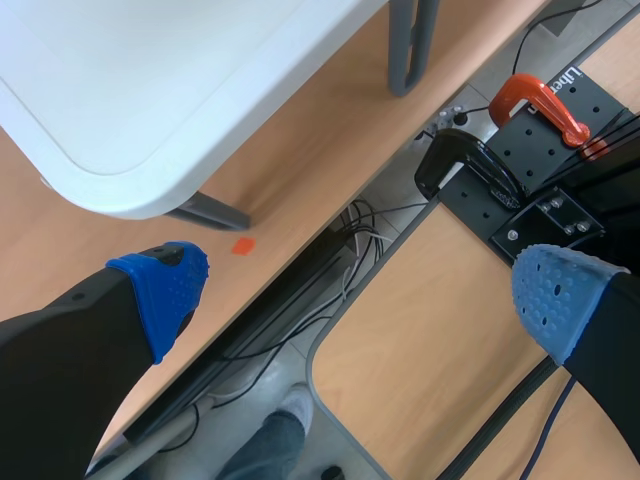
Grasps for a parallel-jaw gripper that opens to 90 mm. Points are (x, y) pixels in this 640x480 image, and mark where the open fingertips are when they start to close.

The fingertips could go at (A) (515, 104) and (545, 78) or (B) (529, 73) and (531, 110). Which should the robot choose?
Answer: A

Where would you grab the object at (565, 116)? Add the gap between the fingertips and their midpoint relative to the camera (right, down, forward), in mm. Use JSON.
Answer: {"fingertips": [[533, 122], [564, 99]], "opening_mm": 37, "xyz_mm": [226, -138, 391]}

